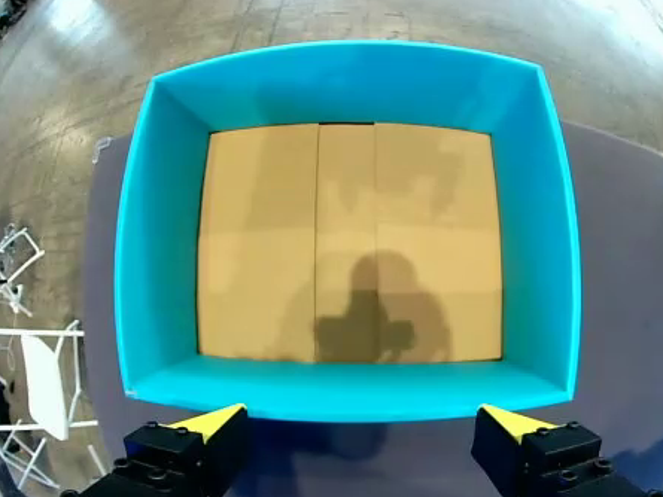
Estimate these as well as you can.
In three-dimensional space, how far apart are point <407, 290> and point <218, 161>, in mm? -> About 278 millimetres.
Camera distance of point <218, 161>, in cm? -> It's roughly 37.3 centimetres from the lens.
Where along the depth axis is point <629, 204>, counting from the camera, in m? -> Its depth is about 0.317 metres.
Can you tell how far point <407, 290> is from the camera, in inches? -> Point <407, 290> sits about 13.0 inches away.
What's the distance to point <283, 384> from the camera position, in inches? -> Around 9.8 inches.
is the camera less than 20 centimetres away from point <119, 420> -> no
